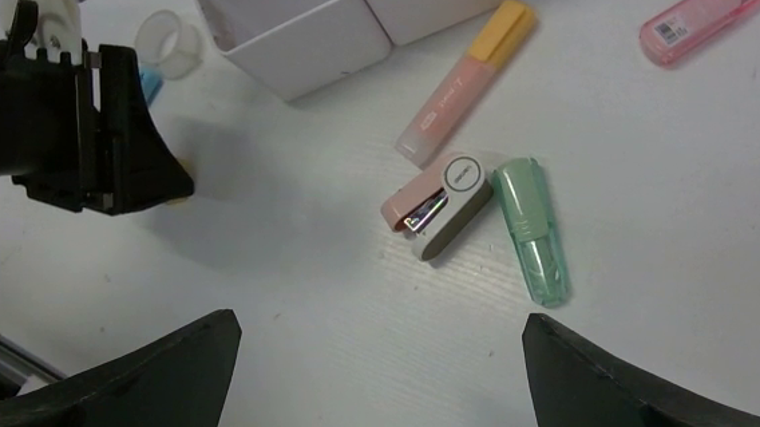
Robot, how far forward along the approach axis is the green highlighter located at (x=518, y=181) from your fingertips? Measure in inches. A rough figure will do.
To be level with the green highlighter, the gripper must still advance 6 inches.
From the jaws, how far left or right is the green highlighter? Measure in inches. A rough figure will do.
The off-center distance of the green highlighter from the gripper centerline is 3 inches right.
